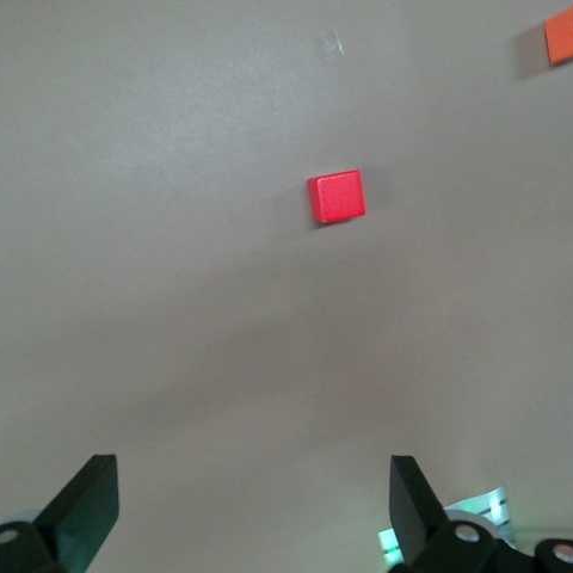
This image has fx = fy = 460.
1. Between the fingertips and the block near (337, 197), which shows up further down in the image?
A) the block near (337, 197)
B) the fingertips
B
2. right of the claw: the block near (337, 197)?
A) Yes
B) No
A
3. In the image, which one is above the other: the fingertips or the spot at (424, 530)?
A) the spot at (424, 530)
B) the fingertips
B
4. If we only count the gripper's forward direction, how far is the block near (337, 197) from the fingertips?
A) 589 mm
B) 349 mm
B
